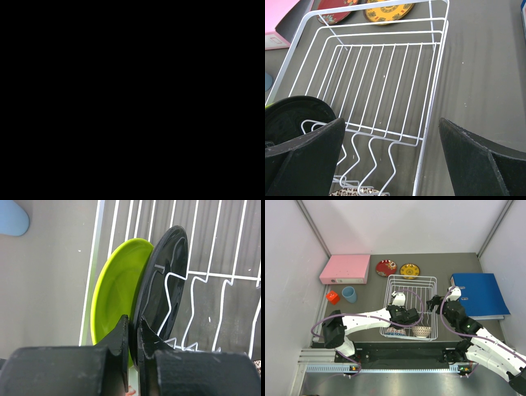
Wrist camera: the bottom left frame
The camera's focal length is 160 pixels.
> How much distance separates the camera from the black plate located at x=163, y=282 (m)? Return JSON.
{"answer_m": 0.167}
> Has the lime green plate located at x=115, y=294 got more than 0.09 m of space between it and the camera? Return JSON.
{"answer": true}
> How far does the camera sit from the surface at x=253, y=220 (m)? Return JSON.
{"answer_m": 0.225}
